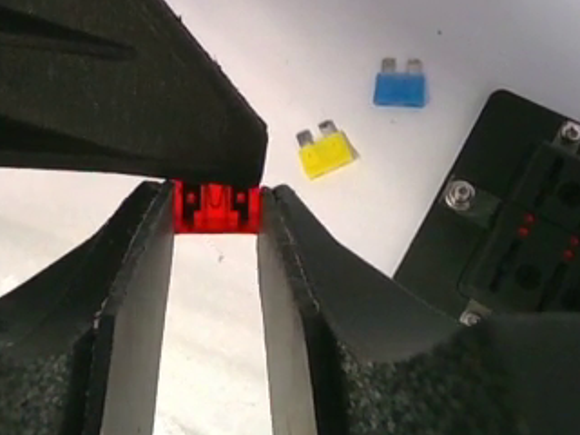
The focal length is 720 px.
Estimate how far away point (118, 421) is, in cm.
8.0
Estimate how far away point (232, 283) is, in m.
0.274
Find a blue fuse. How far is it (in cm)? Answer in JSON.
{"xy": [397, 89], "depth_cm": 27.1}
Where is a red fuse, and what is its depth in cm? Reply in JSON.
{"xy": [205, 207], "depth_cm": 14.7}
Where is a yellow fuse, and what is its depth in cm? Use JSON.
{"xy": [328, 153], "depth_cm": 27.2}
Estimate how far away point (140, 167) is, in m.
0.140
